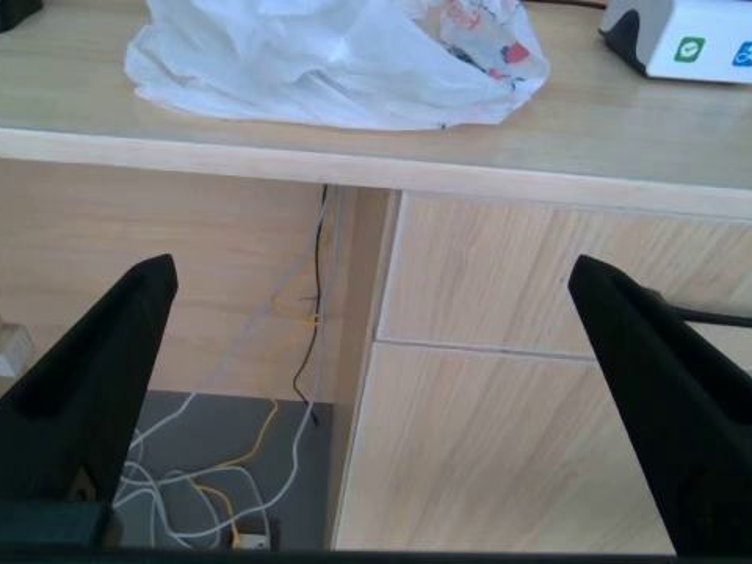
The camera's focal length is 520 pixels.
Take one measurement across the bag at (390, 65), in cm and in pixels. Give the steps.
Real size ~ 27.8 cm
Edge pixels: (124, 65), (549, 65)
Apparent size = 549 - 124 = 425 px
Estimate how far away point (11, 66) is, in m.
0.367
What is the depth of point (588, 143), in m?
0.325
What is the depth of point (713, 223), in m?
0.311
